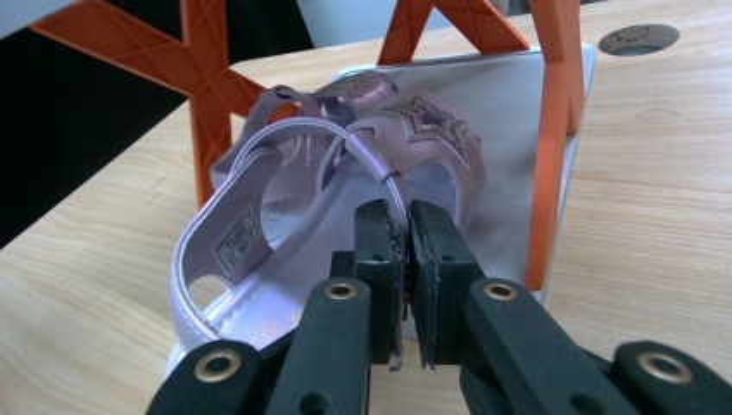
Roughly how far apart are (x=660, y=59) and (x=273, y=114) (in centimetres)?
26.7

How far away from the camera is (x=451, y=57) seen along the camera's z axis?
0.338m

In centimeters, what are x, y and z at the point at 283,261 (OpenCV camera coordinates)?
(-3.8, 2.6, 17.5)

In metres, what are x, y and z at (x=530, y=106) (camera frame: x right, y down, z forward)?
(0.111, -0.068, 0.252)

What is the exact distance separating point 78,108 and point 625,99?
3.037 feet

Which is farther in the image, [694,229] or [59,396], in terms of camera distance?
[59,396]

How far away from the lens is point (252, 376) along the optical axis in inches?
2.10

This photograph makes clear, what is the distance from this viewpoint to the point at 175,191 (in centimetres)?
36.4

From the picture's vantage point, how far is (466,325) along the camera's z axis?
0.240ft

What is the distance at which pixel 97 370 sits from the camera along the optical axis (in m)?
0.228

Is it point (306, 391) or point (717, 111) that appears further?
point (717, 111)

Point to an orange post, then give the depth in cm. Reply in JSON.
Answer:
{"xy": [553, 147], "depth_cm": 14.4}

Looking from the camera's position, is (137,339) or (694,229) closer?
(694,229)

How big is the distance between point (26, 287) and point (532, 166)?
42.2cm

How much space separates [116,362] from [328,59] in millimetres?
393

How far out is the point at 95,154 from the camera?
2.610 ft

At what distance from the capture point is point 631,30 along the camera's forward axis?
0.977ft

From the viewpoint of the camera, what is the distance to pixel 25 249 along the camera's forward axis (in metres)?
0.386
